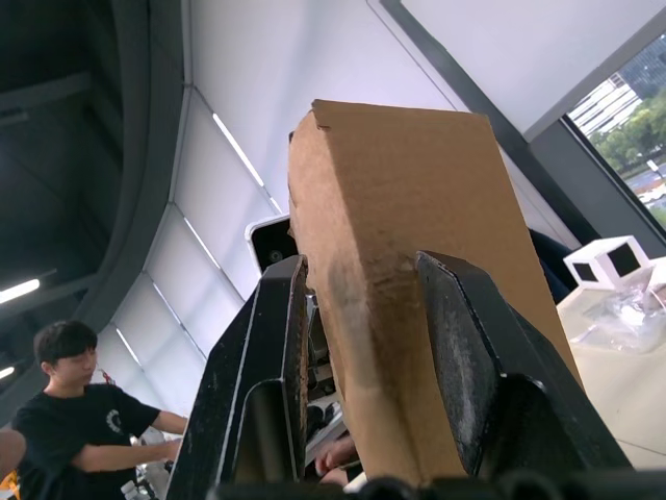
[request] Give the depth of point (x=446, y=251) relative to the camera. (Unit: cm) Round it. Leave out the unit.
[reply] 10
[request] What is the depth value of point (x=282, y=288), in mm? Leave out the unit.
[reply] 76
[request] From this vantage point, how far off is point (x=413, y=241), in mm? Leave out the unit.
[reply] 103
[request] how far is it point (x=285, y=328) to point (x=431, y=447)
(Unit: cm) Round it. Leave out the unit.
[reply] 5
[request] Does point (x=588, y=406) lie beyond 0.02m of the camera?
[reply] yep
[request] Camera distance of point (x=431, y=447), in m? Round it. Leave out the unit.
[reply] 0.09
